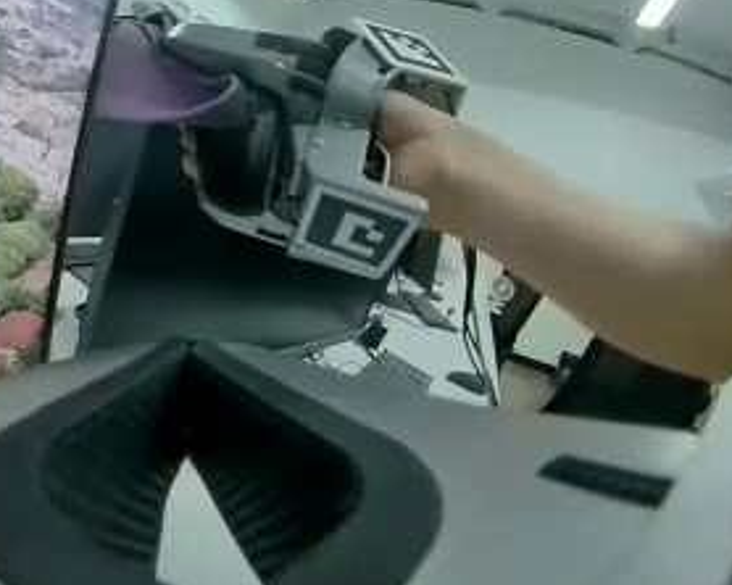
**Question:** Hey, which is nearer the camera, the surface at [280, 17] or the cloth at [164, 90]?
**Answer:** cloth at [164, 90]

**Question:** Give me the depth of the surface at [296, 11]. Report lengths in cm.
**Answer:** 411.9

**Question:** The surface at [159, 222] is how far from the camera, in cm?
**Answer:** 29.6

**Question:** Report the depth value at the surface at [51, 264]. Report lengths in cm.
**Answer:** 16.7

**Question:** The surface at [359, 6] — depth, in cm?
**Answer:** 404.8

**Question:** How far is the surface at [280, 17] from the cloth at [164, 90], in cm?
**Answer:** 512.3

